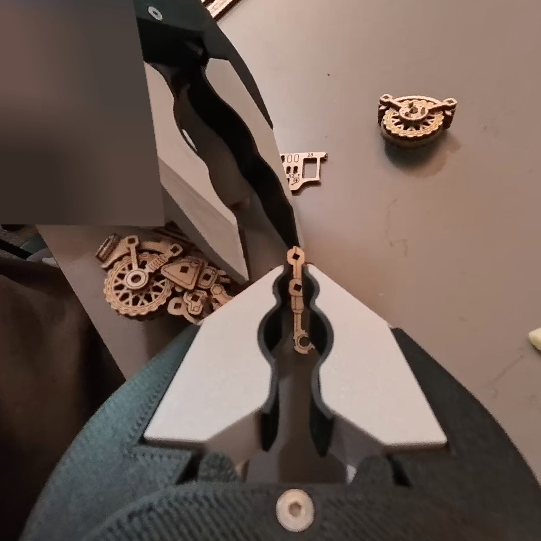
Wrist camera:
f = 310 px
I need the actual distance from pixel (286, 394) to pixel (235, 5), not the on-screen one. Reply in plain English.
approx 320 millimeters
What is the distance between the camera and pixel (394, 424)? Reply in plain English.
Looks like 62 millimeters.
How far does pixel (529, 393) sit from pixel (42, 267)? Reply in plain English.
My estimate is 304 millimeters.
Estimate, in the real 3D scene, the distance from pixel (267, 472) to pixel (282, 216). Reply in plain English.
Roughly 123 millimeters.
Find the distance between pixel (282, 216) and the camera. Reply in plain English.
160 millimeters from the camera.
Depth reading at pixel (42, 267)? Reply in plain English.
238 millimeters, roughly.
